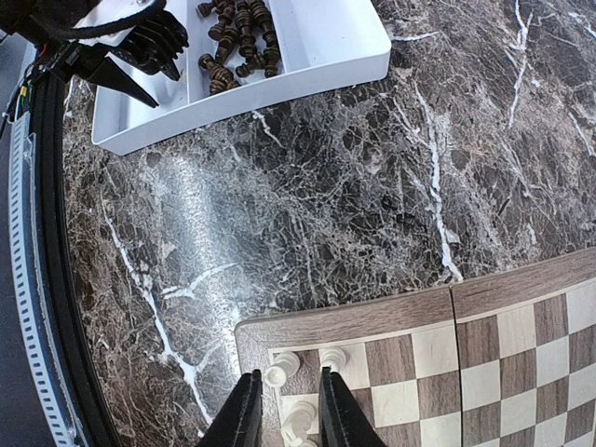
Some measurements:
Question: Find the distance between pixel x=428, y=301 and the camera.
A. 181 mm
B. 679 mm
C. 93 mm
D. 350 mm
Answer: A

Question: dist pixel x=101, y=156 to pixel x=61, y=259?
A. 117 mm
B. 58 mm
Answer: A

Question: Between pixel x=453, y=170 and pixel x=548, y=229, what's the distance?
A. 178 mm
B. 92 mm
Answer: B

